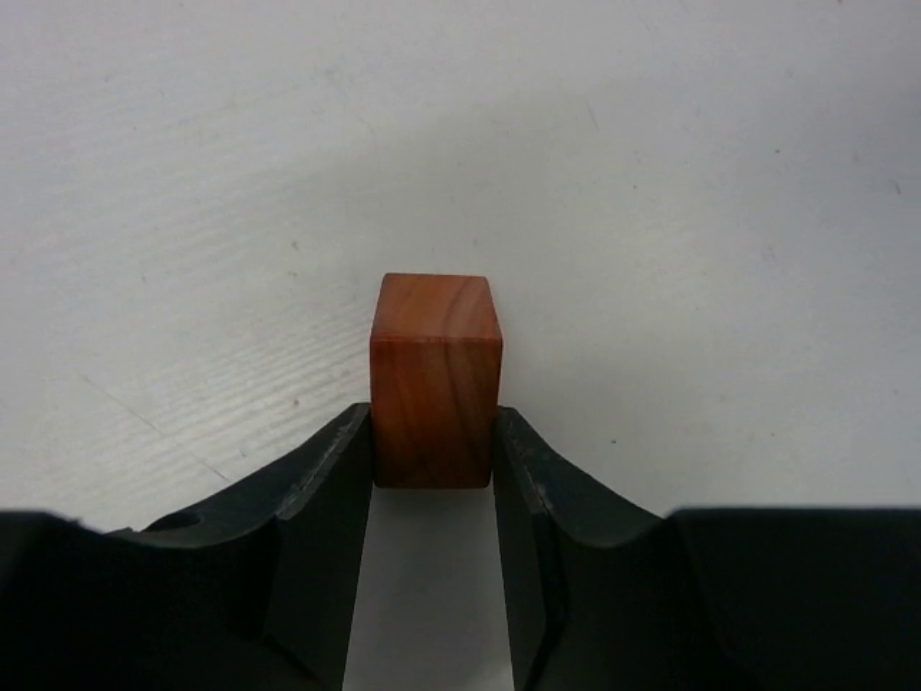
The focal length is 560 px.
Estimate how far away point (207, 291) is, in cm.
15.3
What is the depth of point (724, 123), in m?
0.180
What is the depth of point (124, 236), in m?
0.152
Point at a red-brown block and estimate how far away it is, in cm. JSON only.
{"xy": [436, 337], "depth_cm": 12.6}
